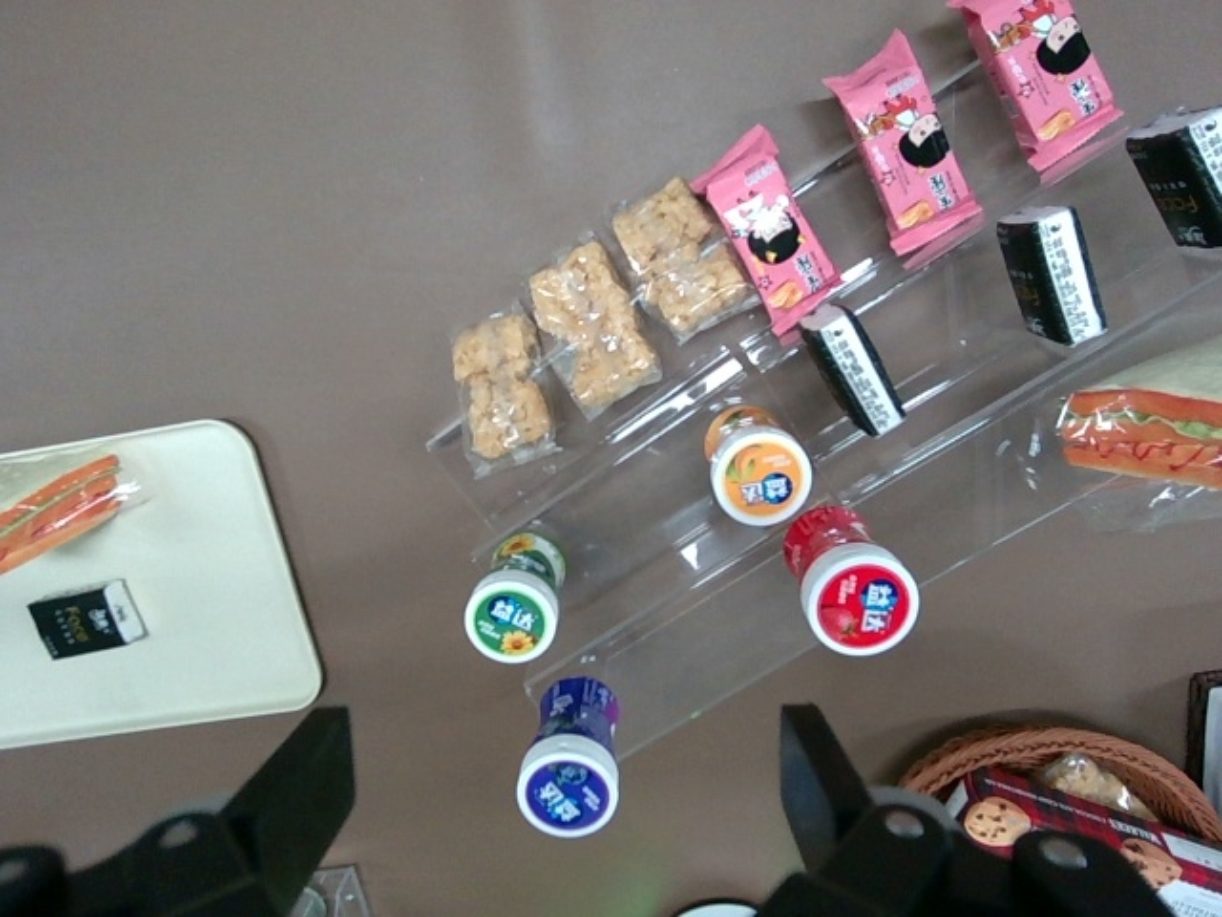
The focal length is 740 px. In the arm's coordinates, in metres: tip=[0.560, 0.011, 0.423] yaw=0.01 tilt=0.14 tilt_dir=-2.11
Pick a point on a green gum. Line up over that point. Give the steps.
Green gum: at (514, 614)
Where the gripper would land: (647, 394)
Offset right in the picture: about -0.074 m
Offset up in the picture: about -0.104 m
Picture right, in the arm's axes = (cos(yaw), sin(yaw)) = (cos(0.01), sin(0.01)) = (1.000, 0.010)
Picture up, in the arm's axes = (-sin(yaw), cos(yaw)) = (-0.010, 1.000)
Move = offset right * picture right + offset up * picture up = -0.074 * (1.000, 0.010) + (-0.104) * (-0.010, 1.000) = (-0.073, -0.105) m
Goal = tip + move = (0.560, 0.011) + (-0.073, -0.105) = (0.487, -0.094) m
Distance to move = sqrt((-0.073)^2 + (-0.105)^2) = 0.128 m
Already lined up (within 0.02 m)? 0.128 >= 0.02, so no
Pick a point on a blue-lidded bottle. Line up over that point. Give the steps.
Blue-lidded bottle: at (569, 782)
Where the gripper would land: (647, 394)
Offset right in the picture: about -0.035 m
Offset up in the picture: about -0.172 m
Picture right, in the arm's axes = (cos(yaw), sin(yaw)) = (cos(0.01), sin(0.01)) = (1.000, 0.010)
Picture up, in the arm's axes = (-sin(yaw), cos(yaw)) = (-0.010, 1.000)
Move = offset right * picture right + offset up * picture up = -0.035 * (1.000, 0.010) + (-0.172) * (-0.010, 1.000) = (-0.033, -0.172) m
Goal = tip + move = (0.560, 0.011) + (-0.033, -0.172) = (0.527, -0.161) m
Distance to move = sqrt((-0.033)^2 + (-0.172)^2) = 0.175 m
Already lined up (within 0.02 m)? 0.175 >= 0.02, so no
